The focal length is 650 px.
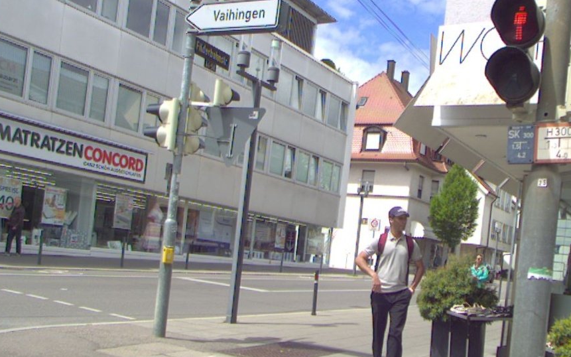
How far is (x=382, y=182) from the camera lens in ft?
152

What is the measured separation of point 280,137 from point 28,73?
44.2 feet

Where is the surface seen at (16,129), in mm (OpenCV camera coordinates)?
(-8066, -1368, 20309)

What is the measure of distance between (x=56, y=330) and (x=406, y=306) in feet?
14.5

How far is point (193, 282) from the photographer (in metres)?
18.7

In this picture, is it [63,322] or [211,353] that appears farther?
[63,322]

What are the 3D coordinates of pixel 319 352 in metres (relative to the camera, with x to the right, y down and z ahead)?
(0.44, 2.21, 8.47)

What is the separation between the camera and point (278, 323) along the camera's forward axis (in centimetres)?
1131

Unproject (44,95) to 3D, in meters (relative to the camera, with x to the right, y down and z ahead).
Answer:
(-7.53, -2.44, 21.31)

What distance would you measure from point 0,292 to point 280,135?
21.1 metres

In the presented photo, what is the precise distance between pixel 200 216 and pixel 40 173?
836 cm

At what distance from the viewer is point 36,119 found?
20909 millimetres

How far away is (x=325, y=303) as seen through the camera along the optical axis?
55.2 feet

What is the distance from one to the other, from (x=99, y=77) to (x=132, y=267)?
21.0 ft

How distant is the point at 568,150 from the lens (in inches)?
131

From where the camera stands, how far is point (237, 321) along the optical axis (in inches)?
423

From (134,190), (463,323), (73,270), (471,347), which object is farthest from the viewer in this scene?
(134,190)

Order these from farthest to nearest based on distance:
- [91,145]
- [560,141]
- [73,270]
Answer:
[91,145], [73,270], [560,141]

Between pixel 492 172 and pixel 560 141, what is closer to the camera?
pixel 560 141

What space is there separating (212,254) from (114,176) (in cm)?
806

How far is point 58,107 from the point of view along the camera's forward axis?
858 inches

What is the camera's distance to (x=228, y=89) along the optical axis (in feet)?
27.4

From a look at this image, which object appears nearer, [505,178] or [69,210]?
[505,178]
